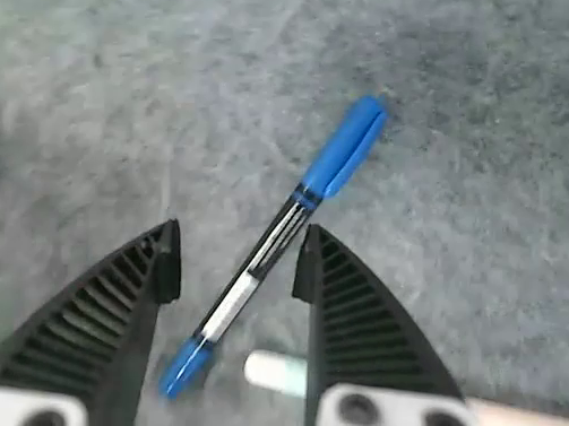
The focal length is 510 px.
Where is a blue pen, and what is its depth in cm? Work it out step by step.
Location: (346, 148)
Opposite edges: (171, 396), (379, 102)
Apparent size = √((379 − 171)² + (396 − 102)²) = 360 px
Physical size ≈ 14.4 cm
Depth = focal length × physical size / apparent size = 510 × 14.4 / 360 = 20.4 cm
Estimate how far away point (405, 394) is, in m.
0.079
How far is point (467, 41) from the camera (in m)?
0.192
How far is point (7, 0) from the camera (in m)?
0.241
